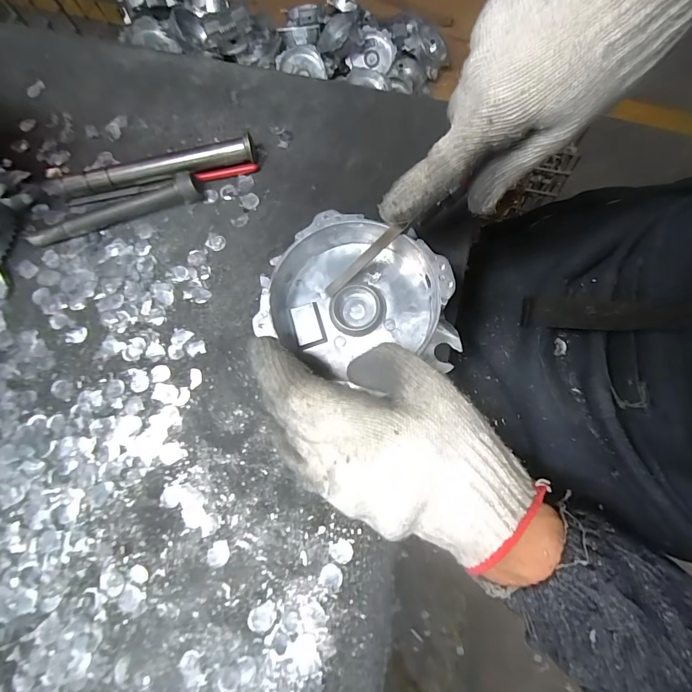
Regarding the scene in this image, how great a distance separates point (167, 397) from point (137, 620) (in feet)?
0.482

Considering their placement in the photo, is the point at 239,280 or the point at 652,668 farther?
the point at 239,280

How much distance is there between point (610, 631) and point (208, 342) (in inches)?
12.25

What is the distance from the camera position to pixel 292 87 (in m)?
0.369

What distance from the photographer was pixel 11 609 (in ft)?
0.991

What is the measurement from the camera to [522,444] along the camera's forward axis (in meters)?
0.346

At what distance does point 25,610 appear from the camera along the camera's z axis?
302 millimetres

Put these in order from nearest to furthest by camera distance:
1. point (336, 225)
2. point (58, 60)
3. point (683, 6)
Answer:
point (683, 6)
point (336, 225)
point (58, 60)

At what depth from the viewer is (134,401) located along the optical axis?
0.324m

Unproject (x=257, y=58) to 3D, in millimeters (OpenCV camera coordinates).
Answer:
(-233, -774, 1001)

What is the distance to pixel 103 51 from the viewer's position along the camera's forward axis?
403 millimetres

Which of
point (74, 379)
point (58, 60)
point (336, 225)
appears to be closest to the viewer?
point (336, 225)

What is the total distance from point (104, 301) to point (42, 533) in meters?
0.174

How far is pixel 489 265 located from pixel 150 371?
13.18 inches

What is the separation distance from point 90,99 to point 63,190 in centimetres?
11.3

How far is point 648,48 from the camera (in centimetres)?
15.8

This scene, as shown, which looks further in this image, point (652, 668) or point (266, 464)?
point (266, 464)

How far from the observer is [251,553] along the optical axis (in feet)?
0.958

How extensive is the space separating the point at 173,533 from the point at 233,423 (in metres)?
0.083

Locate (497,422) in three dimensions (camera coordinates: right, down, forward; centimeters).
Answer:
(14.1, 6.9, 35.6)

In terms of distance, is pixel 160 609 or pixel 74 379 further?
pixel 74 379

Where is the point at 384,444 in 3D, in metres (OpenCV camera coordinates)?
(0.021, 0.049, 0.204)

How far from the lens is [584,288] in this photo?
336 mm
